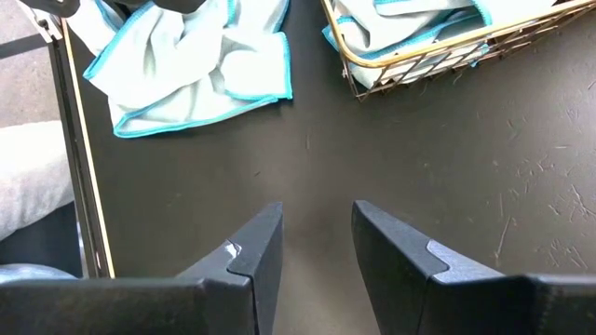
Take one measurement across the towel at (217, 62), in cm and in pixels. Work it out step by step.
Real span: about 18.7 cm
Edge pixels: (85, 69), (289, 59)
Span in pixels = sqrt((289 - 85)^2 + (69 - 59)^2) = 204 px
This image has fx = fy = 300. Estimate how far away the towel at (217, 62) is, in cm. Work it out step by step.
Depth = focal length * real span / span in pixels = 300 * 18.7 / 204 = 27.5 cm
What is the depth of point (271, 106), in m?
0.32
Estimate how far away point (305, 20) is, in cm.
32.7
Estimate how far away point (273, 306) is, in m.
0.09
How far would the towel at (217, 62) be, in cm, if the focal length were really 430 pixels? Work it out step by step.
Depth = focal length * real span / span in pixels = 430 * 18.7 / 204 = 39.4 cm
